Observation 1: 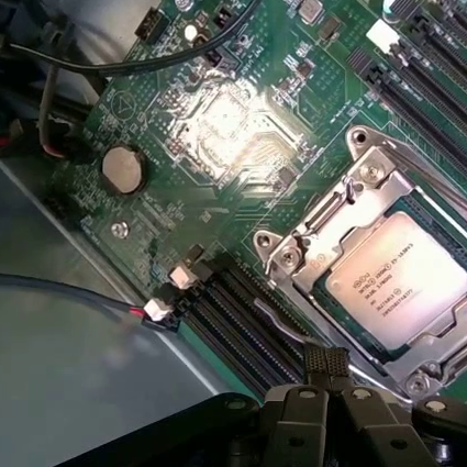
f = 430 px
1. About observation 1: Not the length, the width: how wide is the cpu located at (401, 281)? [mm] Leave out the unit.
42
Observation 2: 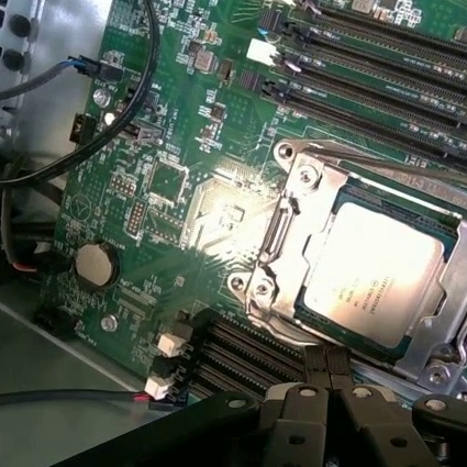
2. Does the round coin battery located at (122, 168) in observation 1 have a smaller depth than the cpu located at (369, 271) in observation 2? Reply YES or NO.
NO.
